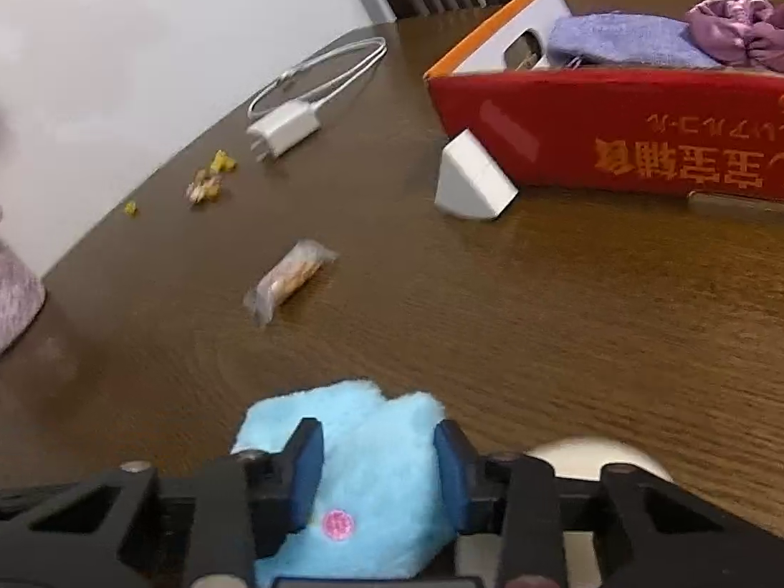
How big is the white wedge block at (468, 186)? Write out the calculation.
True span ≈ 4.3 cm
Endpoints: (441, 153), (494, 219)
Span in the image = √((494 - 441)² + (219 - 153)²) = 85 px
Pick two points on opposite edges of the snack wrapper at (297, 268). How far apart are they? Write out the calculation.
True span ≈ 5.7 cm
Endpoints: (251, 312), (323, 245)
Span in the image = √((323 - 251)² + (312 - 245)²) = 98 px
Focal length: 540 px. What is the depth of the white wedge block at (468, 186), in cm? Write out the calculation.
Distance = focal length · true span / span in the image = 540 · 4.3 / 85 = 27.3 cm
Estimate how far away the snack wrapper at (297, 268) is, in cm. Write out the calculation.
Distance = focal length · true span / span in the image = 540 · 5.7 / 98 = 31.4 cm
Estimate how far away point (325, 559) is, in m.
0.113
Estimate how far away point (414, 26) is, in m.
0.652
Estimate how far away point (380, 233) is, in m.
0.308
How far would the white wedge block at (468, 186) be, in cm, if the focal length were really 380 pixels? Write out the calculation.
Distance = focal length · true span / span in the image = 380 · 4.3 / 85 = 19.2 cm
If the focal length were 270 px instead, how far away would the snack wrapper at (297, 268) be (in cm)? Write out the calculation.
Distance = focal length · true span / span in the image = 270 · 5.7 / 98 = 15.7 cm
